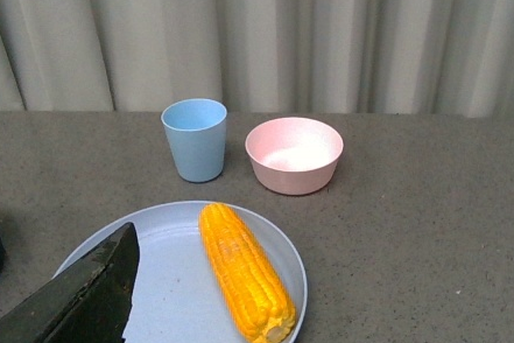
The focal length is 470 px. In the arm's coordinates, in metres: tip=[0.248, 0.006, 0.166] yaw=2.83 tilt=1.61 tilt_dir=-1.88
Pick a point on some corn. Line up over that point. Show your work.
Corn: at (245, 274)
Spot straight below the gripper: below the picture
Gap right in the picture ~ -0.044 m
Gap up in the picture ~ 0.205 m
Picture right, in the arm's axes = (cos(yaw), sin(yaw)) = (cos(2.83), sin(2.83)) = (-0.952, 0.307)
Picture up, in the arm's axes = (-sin(yaw), cos(yaw)) = (-0.307, -0.952)
Move = gap right * picture right + gap up * picture up = -0.044 * (-0.952, 0.307) + 0.205 * (-0.307, -0.952) = (-0.021, -0.209) m
Goal = tip + move = (0.248, 0.006) + (-0.021, -0.209) = (0.227, -0.203) m
Length of the move = sqrt((-0.021)**2 + (-0.209)**2) = 0.210 m
Already lined up (within 0.02 m)? 0.210 >= 0.02, so no
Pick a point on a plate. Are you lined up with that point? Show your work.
Plate: at (161, 313)
Spot straight below the gripper: below the picture
Gap right in the picture ~ -0.121 m
Gap up in the picture ~ 0.205 m
Picture right, in the arm's axes = (cos(yaw), sin(yaw)) = (cos(2.83), sin(2.83)) = (-0.952, 0.307)
Picture up, in the arm's axes = (-sin(yaw), cos(yaw)) = (-0.307, -0.952)
Move = gap right * picture right + gap up * picture up = -0.121 * (-0.952, 0.307) + 0.205 * (-0.307, -0.952) = (0.052, -0.232) m
Goal = tip + move = (0.248, 0.006) + (0.052, -0.232) = (0.300, -0.226) m
Length of the move = sqrt(0.052**2 + (-0.232)**2) = 0.238 m
Lined up (within 0.02 m)? 0.238 >= 0.02, so no
